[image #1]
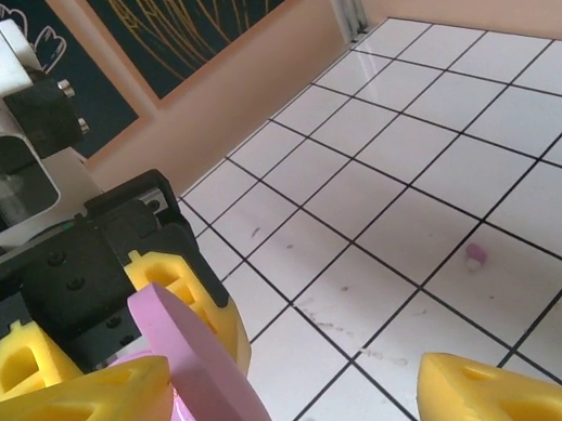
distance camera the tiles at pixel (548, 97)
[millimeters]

515 millimetres

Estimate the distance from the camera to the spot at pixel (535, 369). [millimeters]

340 millimetres

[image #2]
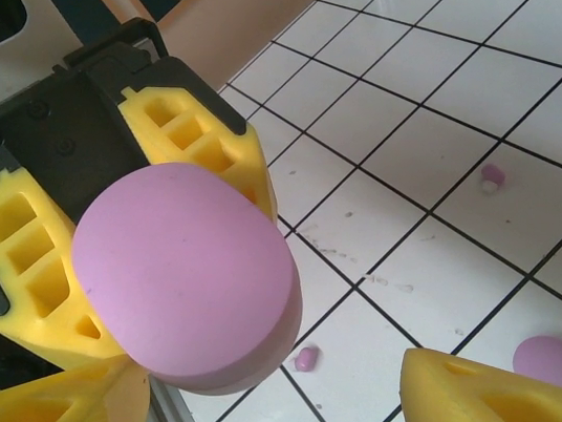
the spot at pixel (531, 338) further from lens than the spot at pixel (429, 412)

Yes

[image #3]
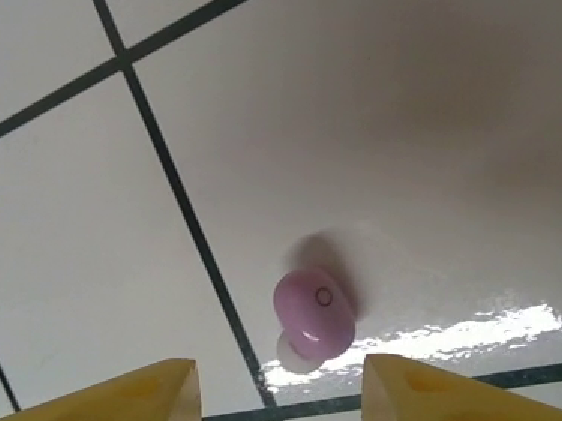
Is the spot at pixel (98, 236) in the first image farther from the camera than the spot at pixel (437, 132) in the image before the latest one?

No

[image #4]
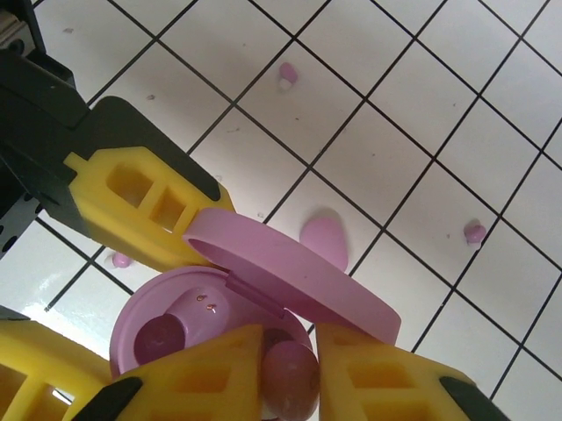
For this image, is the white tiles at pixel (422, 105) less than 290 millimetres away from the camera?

No

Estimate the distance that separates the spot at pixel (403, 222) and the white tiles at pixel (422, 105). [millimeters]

134 millimetres

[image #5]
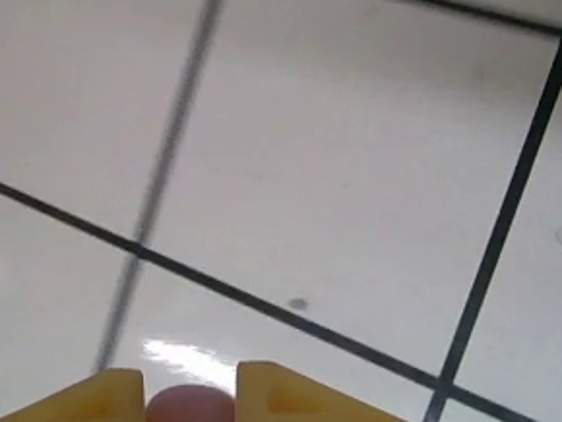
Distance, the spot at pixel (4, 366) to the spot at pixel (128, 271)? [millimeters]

62 millimetres

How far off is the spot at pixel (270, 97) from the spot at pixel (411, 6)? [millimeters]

48 millimetres

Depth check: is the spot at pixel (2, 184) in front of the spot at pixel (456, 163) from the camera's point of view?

No

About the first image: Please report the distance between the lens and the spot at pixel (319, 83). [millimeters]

741 millimetres

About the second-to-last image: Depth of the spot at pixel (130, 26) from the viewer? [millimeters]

338 millimetres

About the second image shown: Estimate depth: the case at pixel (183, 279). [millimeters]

80 millimetres

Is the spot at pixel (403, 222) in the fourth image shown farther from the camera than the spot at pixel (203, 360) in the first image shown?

Yes

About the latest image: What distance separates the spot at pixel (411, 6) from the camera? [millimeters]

216 millimetres

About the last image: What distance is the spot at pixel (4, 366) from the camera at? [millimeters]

268 millimetres

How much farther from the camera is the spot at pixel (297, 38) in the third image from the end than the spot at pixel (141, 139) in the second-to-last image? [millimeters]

40 millimetres

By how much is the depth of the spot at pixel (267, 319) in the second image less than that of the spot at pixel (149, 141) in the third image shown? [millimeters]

74 millimetres

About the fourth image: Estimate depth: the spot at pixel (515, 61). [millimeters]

411 millimetres

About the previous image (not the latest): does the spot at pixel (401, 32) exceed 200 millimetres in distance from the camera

Yes

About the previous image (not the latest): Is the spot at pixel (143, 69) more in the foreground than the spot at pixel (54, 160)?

No

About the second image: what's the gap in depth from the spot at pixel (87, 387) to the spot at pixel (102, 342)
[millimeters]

20 millimetres

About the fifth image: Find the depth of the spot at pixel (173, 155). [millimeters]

242 millimetres

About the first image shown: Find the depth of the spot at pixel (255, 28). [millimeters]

745 millimetres

